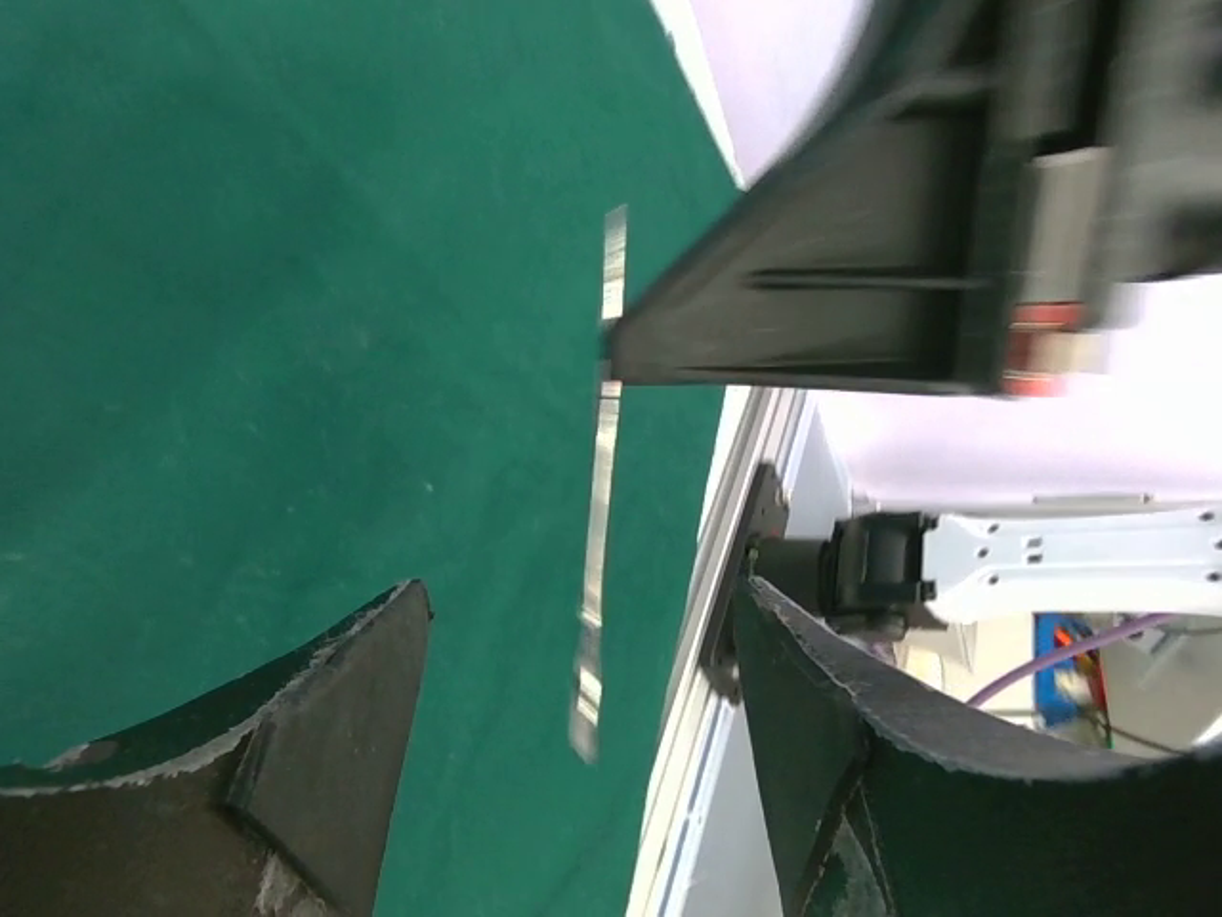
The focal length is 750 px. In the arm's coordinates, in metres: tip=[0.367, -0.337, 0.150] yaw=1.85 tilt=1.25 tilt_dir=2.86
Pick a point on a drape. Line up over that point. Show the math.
Drape: pixel (287, 289)
Where the gripper would land: (208, 568)
Error right in the picture ≈ 0.021 m
Error up in the picture ≈ 0.090 m
Picture right, in the arm's axes = (cos(yaw), sin(yaw)) = (cos(1.85), sin(1.85)) = (-0.276, 0.961)
Picture up, in the arm's axes = (-sin(yaw), cos(yaw)) = (-0.961, -0.276)
Move = error right × picture right + error up × picture up = 0.021 × (-0.276, 0.961) + 0.090 × (-0.961, -0.276) = (-0.092, -0.005) m
Goal = tip + move = (0.367, -0.337) + (-0.092, -0.005) = (0.275, -0.342) m
Length of the move = √((-0.092)² + (-0.005)²) = 0.092 m
Lined up to begin with (within 0.02 m)? 0.092 ≥ 0.02, so no
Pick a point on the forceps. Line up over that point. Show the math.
Forceps: pixel (596, 553)
Where the gripper would land: (208, 568)
Error right in the picture ≈ 0.215 m
Error up in the picture ≈ 0.000 m
Picture right, in the arm's axes = (cos(yaw), sin(yaw)) = (cos(1.85), sin(1.85)) = (-0.276, 0.961)
Picture up, in the arm's axes = (-sin(yaw), cos(yaw)) = (-0.961, -0.276)
Move = error right × picture right + error up × picture up = 0.215 × (-0.276, 0.961) + 0.000 × (-0.961, -0.276) = (-0.059, 0.207) m
Goal = tip + move = (0.367, -0.337) + (-0.059, 0.207) = (0.308, -0.130) m
Length of the move = √((-0.059)² + 0.207²) = 0.215 m
Lined up to begin with (within 0.02 m)? 0.215 ≥ 0.02, so no
